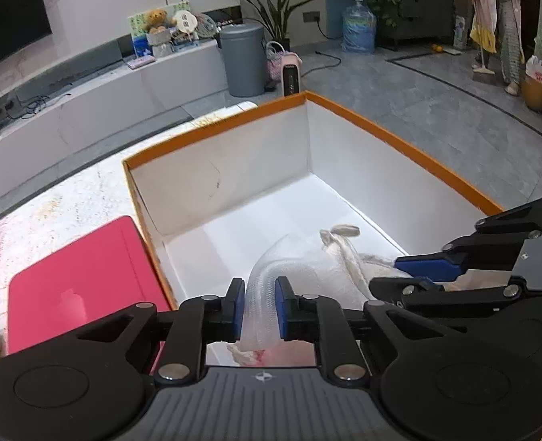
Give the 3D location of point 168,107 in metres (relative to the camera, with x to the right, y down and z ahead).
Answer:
(-0.569, -0.627, 1.516)

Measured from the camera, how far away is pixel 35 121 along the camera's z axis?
3.625ft

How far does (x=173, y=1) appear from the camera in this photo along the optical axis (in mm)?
1331

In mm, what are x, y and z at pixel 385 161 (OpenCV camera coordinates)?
(104, -53, 255)

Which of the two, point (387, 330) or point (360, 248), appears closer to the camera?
point (387, 330)

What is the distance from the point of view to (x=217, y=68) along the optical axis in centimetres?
152.9

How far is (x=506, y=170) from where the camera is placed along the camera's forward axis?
950 mm

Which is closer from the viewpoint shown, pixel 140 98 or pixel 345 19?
pixel 140 98

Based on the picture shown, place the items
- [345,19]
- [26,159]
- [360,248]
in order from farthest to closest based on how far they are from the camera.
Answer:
[345,19], [26,159], [360,248]

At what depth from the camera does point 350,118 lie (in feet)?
0.885

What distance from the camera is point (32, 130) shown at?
1.117 metres

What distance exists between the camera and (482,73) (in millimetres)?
1774

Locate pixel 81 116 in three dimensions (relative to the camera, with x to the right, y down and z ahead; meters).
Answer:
(-0.971, -0.533, 1.254)

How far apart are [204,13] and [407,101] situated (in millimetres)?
1300

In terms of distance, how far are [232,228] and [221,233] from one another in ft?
0.043

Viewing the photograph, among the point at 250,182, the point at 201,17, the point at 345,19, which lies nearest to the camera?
the point at 250,182

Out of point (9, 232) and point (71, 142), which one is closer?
point (9, 232)

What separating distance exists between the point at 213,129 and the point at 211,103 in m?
1.401

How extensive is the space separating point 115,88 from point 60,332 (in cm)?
152.8

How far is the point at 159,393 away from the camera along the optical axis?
5.3 cm

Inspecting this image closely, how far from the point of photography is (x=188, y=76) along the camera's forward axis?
146.9 cm

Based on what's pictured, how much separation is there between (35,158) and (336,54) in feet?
7.102

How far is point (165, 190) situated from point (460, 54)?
311.2cm
